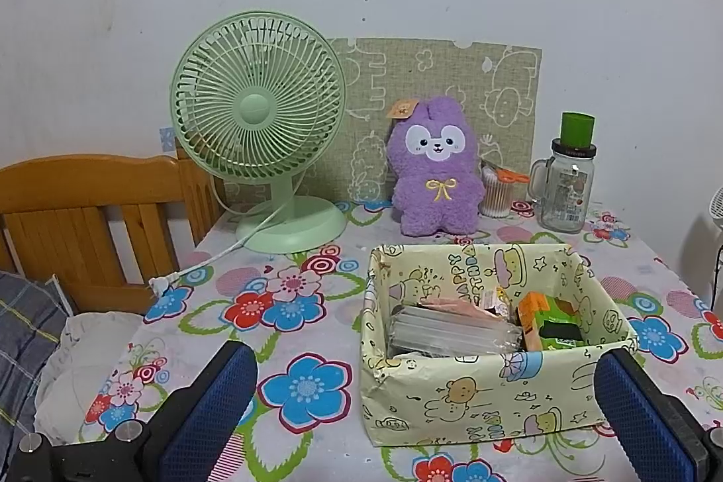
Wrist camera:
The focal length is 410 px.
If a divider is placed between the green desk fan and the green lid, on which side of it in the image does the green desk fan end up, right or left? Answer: left
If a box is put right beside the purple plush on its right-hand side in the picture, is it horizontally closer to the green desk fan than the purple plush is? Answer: no
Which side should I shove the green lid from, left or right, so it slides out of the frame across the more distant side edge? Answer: right
